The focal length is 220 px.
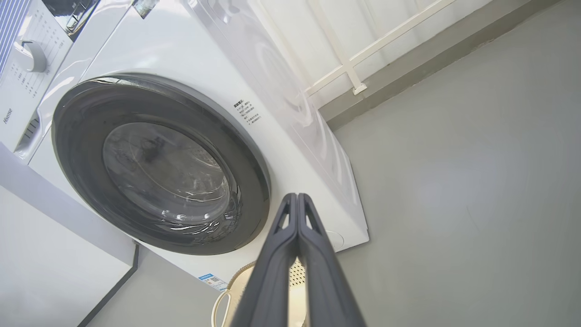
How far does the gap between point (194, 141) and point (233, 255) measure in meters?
0.366

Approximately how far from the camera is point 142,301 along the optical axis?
1168 mm

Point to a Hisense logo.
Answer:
[7, 115]

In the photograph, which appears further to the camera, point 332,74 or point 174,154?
point 332,74

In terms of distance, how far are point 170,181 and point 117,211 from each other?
14.9 cm

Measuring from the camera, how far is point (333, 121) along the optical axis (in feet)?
3.779

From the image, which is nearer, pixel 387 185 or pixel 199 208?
pixel 199 208

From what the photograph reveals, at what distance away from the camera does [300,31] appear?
104.8 centimetres

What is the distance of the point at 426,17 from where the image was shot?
3.145 feet

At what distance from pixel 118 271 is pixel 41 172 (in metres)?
1.393

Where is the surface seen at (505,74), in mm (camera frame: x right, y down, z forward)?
(726, -302, 715)

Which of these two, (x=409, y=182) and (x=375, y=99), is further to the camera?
(x=375, y=99)

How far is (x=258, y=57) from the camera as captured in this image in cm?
47.2

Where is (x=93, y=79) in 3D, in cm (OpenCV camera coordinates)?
(-31.4, -13.5, 34.4)

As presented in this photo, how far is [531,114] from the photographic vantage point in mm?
548

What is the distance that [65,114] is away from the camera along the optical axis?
387 millimetres

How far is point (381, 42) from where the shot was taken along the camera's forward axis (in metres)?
1.021

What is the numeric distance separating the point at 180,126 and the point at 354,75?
94.8cm
